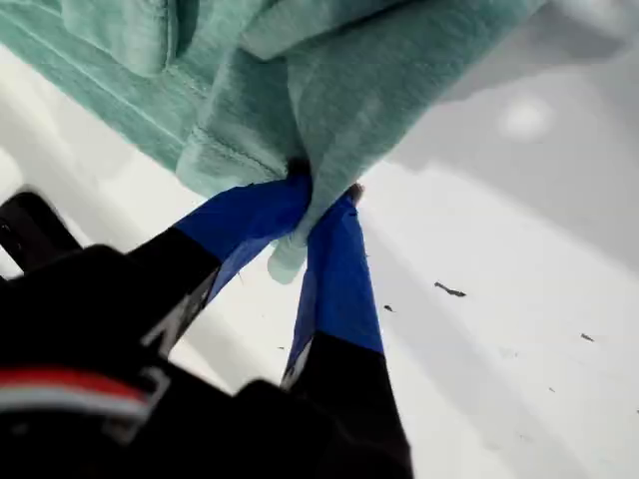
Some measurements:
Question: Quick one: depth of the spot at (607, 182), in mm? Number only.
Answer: 136

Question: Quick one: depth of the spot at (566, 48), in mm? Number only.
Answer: 123

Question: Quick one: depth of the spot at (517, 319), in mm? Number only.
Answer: 183

